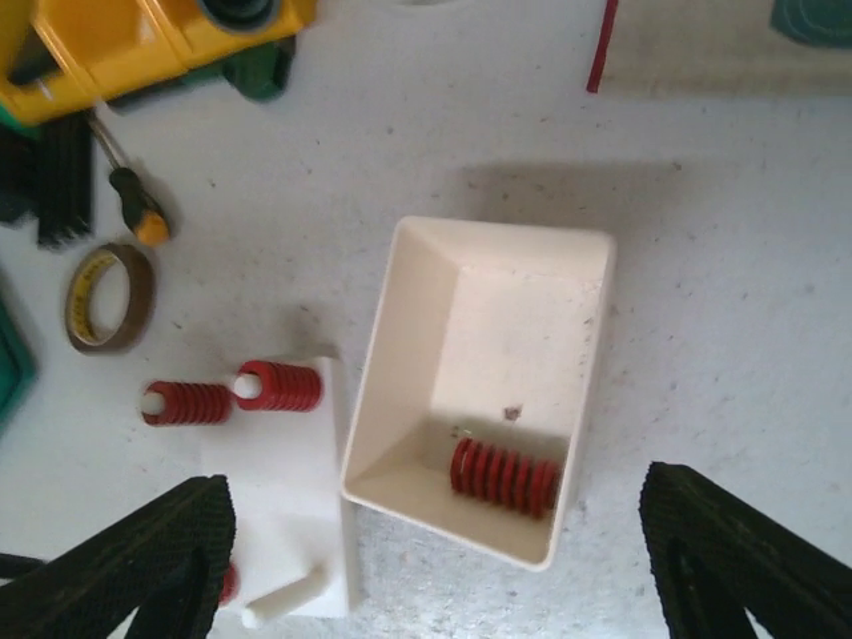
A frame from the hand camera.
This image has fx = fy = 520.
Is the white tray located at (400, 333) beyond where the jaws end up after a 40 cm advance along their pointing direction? No.
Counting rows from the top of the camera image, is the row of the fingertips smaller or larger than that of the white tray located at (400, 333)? Larger.
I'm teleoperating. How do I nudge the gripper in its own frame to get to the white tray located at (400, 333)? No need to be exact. 2 cm to the left; 6 cm down; 17 cm forward.
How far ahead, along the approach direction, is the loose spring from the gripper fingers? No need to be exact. 13 cm.
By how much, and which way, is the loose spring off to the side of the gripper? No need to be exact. 4 cm to the right.
